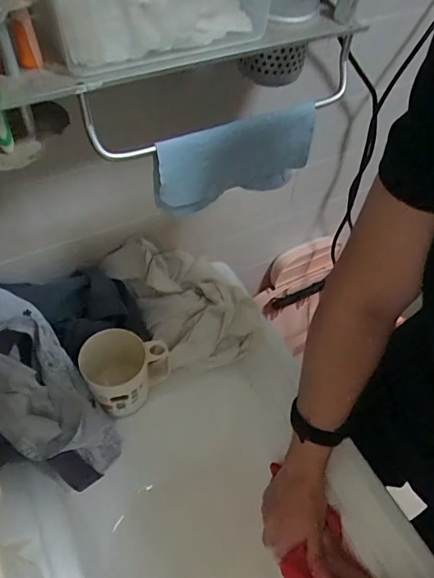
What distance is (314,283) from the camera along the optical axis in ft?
2.997

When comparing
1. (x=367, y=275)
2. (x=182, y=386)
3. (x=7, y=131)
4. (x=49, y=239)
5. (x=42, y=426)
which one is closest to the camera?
(x=7, y=131)

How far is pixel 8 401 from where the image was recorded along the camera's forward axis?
18.63 inches

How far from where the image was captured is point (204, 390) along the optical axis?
652 millimetres

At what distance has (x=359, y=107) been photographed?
0.651 meters

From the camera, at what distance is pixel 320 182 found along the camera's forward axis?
731 mm

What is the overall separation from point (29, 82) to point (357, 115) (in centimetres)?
48.2

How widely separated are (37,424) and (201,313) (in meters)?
0.249

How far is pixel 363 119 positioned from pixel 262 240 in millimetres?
243

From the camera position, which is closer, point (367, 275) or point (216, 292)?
point (367, 275)

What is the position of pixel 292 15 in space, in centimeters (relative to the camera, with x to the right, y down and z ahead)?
(6.4, -23.1, 38.7)

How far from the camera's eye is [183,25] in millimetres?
347

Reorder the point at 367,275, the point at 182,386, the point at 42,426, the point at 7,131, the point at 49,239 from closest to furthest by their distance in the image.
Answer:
the point at 7,131
the point at 367,275
the point at 42,426
the point at 49,239
the point at 182,386

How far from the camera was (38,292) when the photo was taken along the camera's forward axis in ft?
1.852

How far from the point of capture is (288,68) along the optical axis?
1.420 feet

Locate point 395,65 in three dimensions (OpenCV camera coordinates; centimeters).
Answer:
(24.0, -30.0, 61.4)

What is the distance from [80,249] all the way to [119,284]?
2.75 inches

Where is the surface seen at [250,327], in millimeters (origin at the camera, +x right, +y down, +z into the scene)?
(47, 54, 650)

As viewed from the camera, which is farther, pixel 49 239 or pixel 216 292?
pixel 216 292

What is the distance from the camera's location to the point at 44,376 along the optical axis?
0.518 m

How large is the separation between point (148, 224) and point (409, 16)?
0.417 m

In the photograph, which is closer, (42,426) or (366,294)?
(366,294)

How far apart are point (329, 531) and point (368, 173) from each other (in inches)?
19.09
